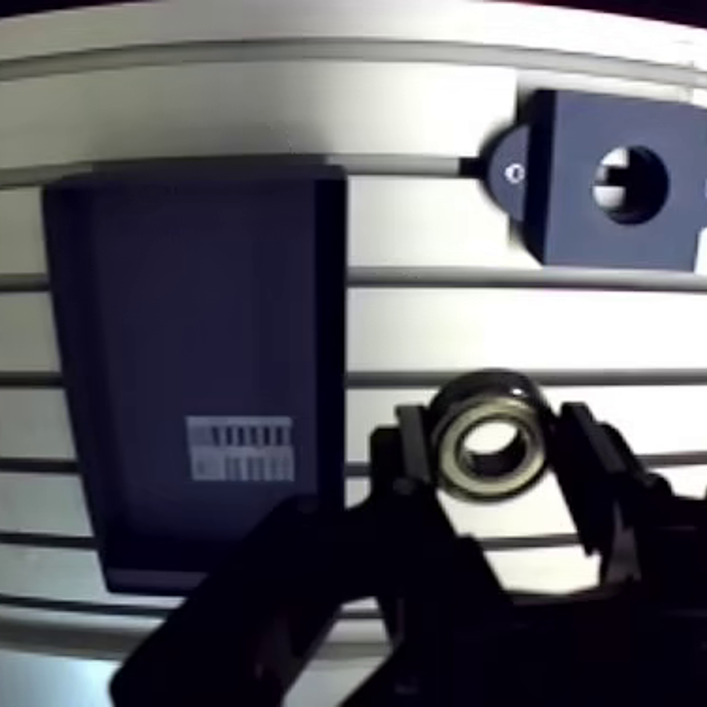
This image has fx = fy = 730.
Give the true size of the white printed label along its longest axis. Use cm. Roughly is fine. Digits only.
5
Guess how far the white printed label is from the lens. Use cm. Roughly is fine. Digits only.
34
